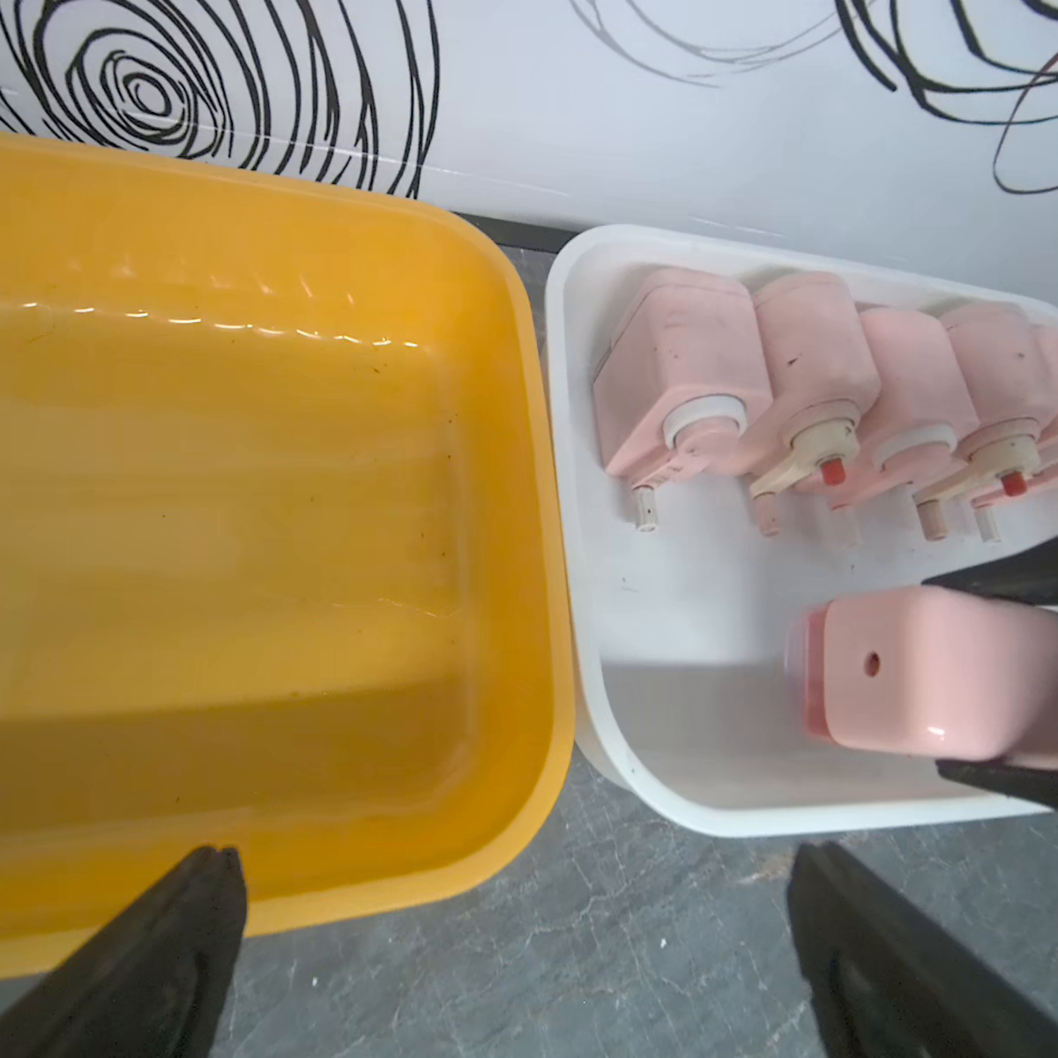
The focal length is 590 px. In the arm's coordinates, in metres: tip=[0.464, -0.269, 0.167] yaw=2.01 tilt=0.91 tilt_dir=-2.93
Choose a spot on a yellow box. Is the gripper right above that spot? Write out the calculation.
Yellow box: pixel (83, 477)
Going straight down, the gripper lands at: (421, 838)
Error right in the picture ≈ -0.141 m
Error up in the picture ≈ 0.127 m
Picture right, in the arm's axes = (cos(yaw), sin(yaw)) = (cos(2.01), sin(2.01)) = (-0.425, 0.905)
Picture up, in the arm's axes = (-sin(yaw), cos(yaw)) = (-0.905, -0.425)
Move = error right × picture right + error up × picture up = -0.141 × (-0.425, 0.905) + 0.127 × (-0.905, -0.425) = (-0.055, -0.182) m
Goal = tip + move = (0.464, -0.269) + (-0.055, -0.182) = (0.409, -0.451) m
Distance to move = √((-0.055)² + (-0.182)²) = 0.190 m
Lined up (within 0.02 m)? 0.190 ≥ 0.02, so no
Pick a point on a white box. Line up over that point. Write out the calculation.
White box: pixel (770, 810)
Going straight down, the gripper lands at: (421, 838)
Error right in the picture ≈ 0.113 m
Error up in the picture ≈ 0.006 m
Picture right, in the arm's axes = (cos(yaw), sin(yaw)) = (cos(2.01), sin(2.01)) = (-0.425, 0.905)
Picture up, in the arm's axes = (-sin(yaw), cos(yaw)) = (-0.905, -0.425)
Move = error right × picture right + error up × picture up = 0.113 × (-0.425, 0.905) + 0.006 × (-0.905, -0.425) = (-0.053, 0.100) m
Goal = tip + move = (0.464, -0.269) + (-0.053, 0.100) = (0.411, -0.169) m
Distance to move = √((-0.053)² + 0.100²) = 0.113 m
Already lined up (within 0.02 m)? 0.113 ≥ 0.02, so no
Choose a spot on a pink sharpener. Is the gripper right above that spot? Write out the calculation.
Pink sharpener: pixel (943, 674)
Going straight down, the gripper lands at: (421, 838)
Error right in the picture ≈ 0.158 m
Error up in the picture ≈ 0.044 m
Picture right, in the arm's axes = (cos(yaw), sin(yaw)) = (cos(2.01), sin(2.01)) = (-0.425, 0.905)
Picture up, in the arm's axes = (-sin(yaw), cos(yaw)) = (-0.905, -0.425)
Move = error right × picture right + error up × picture up = 0.158 × (-0.425, 0.905) + 0.044 × (-0.905, -0.425) = (-0.107, 0.124) m
Goal = tip + move = (0.464, -0.269) + (-0.107, 0.124) = (0.357, -0.145) m
Distance to move = √((-0.107)² + 0.124²) = 0.164 m
Lined up (within 0.02 m)? 0.164 ≥ 0.02, so no
